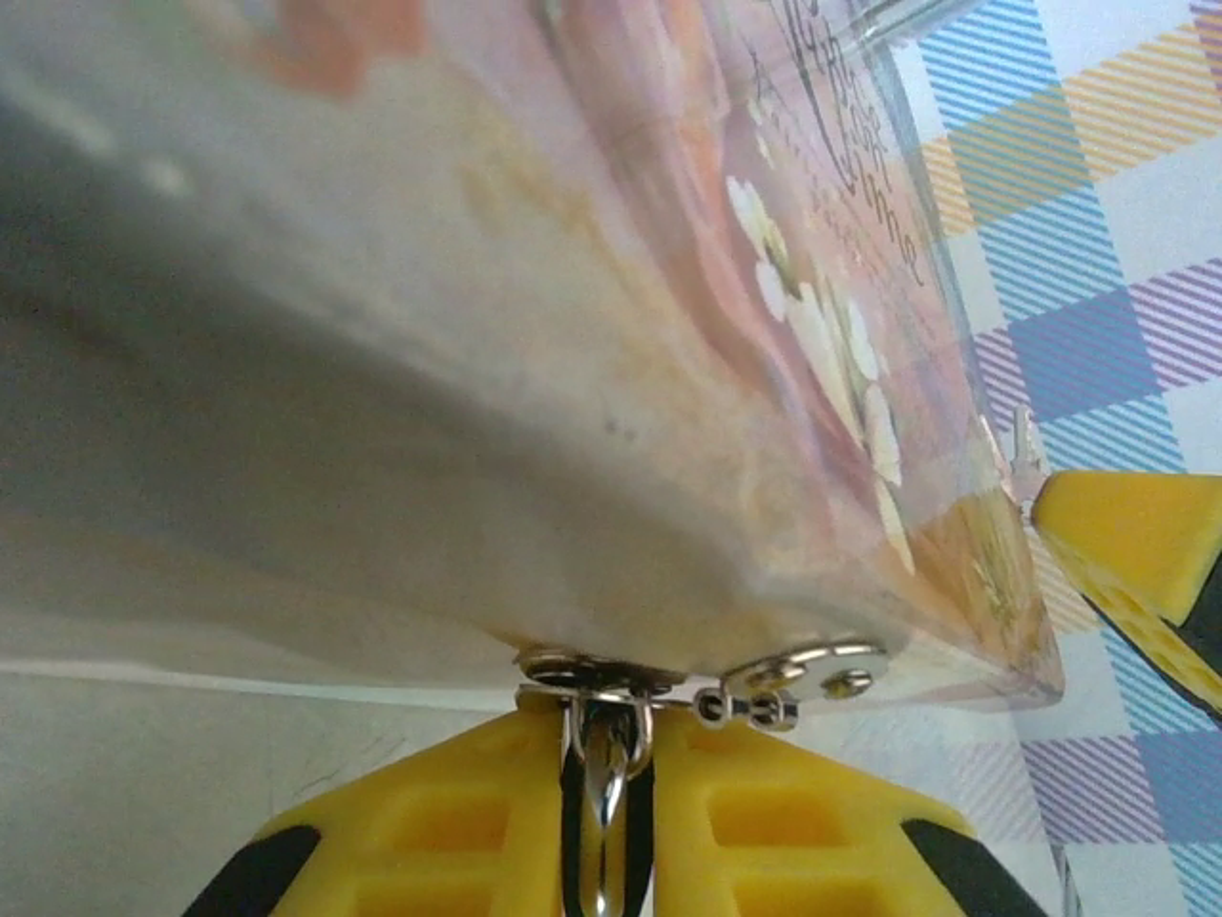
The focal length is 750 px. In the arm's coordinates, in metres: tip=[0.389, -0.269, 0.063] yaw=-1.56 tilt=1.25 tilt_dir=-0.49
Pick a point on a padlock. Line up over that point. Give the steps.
Padlock: pixel (604, 749)
Spot straight below the gripper: (606, 744)
Error right in the image ≈ -0.013 m
Error up in the image ≈ -0.003 m
Image right, in the arm's axes = (cos(yaw), sin(yaw)) = (cos(-1.56), sin(-1.56)) = (0.011, -1.000)
Image up, in the arm's axes = (-sin(yaw), cos(yaw)) = (1.000, 0.011)
Move = error right × image right + error up × image up = -0.013 × (0.011, -1.000) + (-0.003) × (1.000, 0.011) = (-0.003, 0.013) m
Target = tip + move = (0.389, -0.269) + (-0.003, 0.013) = (0.386, -0.256) m
Length of the move = √((-0.003)² + 0.013²) = 0.013 m
Lined up before moving (within 0.02 m)? 0.013 < 0.02, so yes
